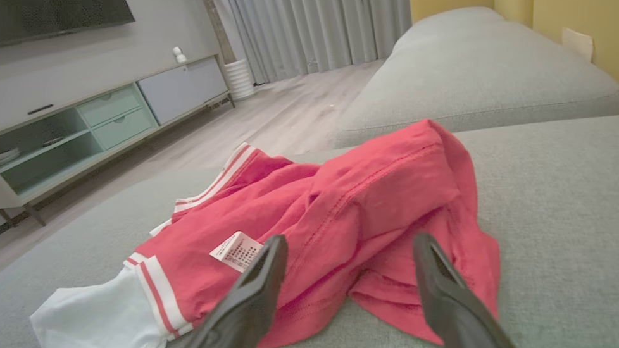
In this image, which is closer: the point at (165, 214) or the TV cabinet at (87, 124)? the point at (165, 214)
Please report the distance between the lens and the point at (53, 207). Round it. 2.0 m
Depth to the point at (11, 37), please. Round it. 2.0 m
How far back from the lens is the point at (450, 112)? Round it. 0.6 m
is the point at (393, 99) behind the point at (601, 283) depth-wise
Yes or no? yes
Give me the range from the camera to the point at (158, 81). Round it. 2.5 m
